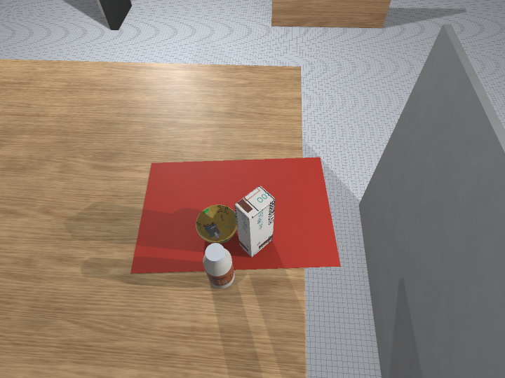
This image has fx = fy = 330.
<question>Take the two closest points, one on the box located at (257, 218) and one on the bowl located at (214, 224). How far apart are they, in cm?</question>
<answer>approximately 1 centimeter</answer>
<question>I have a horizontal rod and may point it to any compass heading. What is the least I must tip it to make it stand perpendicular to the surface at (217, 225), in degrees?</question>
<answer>approximately 90°</answer>
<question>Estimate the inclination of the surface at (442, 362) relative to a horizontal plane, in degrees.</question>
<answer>approximately 90°</answer>
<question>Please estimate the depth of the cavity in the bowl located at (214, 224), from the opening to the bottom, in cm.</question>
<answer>approximately 3 centimeters</answer>
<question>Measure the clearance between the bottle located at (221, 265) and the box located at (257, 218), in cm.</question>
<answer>approximately 4 centimeters</answer>
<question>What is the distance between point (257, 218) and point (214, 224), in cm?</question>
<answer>approximately 16 centimeters</answer>
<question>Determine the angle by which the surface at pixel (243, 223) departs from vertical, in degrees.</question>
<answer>approximately 0°</answer>
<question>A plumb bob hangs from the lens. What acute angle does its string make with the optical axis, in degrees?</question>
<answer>approximately 35°</answer>
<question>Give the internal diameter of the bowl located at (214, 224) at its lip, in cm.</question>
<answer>approximately 8 centimeters</answer>
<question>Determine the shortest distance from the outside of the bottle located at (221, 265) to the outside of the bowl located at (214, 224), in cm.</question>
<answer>approximately 3 centimeters</answer>
